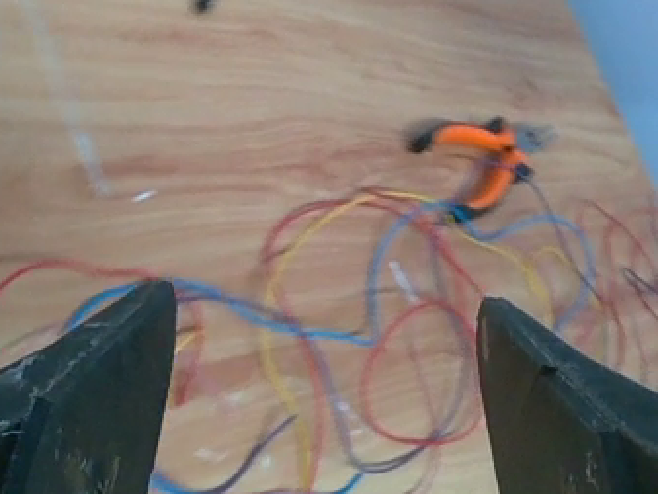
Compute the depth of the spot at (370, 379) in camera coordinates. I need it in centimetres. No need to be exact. 38 centimetres
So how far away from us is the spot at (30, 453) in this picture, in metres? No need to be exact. 0.08 metres
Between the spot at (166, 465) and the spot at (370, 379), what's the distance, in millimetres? 120 millimetres
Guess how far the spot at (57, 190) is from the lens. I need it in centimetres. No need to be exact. 32 centimetres
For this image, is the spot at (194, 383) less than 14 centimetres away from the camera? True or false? False
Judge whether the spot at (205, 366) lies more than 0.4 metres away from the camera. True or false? False
